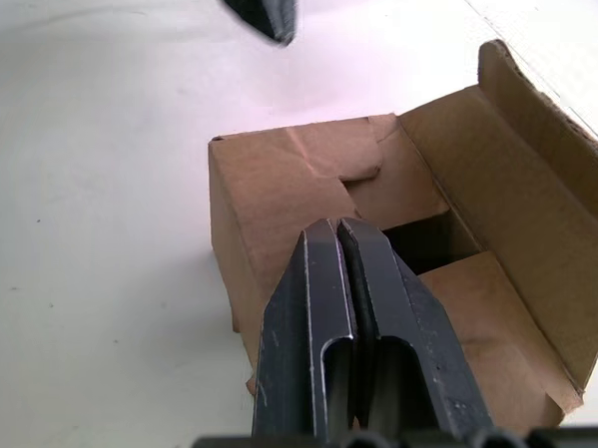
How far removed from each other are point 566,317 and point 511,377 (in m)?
0.020

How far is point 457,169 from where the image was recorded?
114 mm

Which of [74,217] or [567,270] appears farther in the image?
[74,217]

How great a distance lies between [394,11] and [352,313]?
27.9cm

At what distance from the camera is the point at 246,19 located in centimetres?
14.0

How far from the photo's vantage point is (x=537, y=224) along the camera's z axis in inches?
3.69

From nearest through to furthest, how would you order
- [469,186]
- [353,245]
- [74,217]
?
[353,245] → [469,186] → [74,217]

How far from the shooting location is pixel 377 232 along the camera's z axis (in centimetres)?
8.5

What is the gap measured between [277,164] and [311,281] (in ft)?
0.189

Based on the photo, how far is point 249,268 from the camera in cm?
10.1

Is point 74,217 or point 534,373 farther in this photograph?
point 74,217

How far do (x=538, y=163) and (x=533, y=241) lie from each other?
0.020 m

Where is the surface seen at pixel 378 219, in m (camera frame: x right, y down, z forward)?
(0.024, -0.002, 0.116)

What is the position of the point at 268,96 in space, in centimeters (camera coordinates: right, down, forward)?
(-1.7, -7.1, 21.5)

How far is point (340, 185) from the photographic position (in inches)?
4.54

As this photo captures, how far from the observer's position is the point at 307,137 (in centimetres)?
12.5

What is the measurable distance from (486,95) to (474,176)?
2.2 centimetres

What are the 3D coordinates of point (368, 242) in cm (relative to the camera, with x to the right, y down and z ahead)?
(1.4, 0.4, 7.8)

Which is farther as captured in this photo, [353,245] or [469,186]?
[469,186]

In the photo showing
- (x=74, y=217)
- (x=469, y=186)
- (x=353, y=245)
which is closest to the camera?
(x=353, y=245)

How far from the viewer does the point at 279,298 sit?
66mm

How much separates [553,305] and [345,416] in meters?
0.065

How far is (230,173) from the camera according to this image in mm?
112
